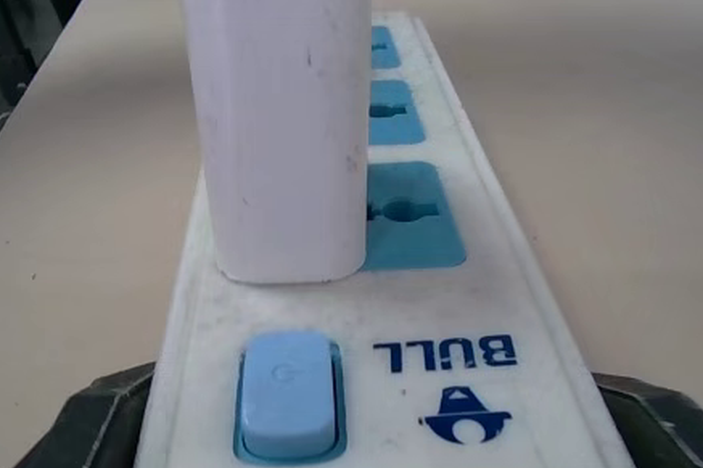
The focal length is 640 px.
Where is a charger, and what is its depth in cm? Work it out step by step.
Location: (277, 102)
Opposite edges: (197, 111), (369, 111)
Span in the image = 369 - 197 = 172 px
Real span: about 2.1 cm
Depth = focal length * real span / span in the image = 640 * 2.1 / 172 = 7.8 cm
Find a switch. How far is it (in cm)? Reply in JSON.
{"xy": [287, 396], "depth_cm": 7.2}
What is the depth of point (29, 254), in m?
0.17
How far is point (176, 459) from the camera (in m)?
0.07
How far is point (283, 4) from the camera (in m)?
0.07
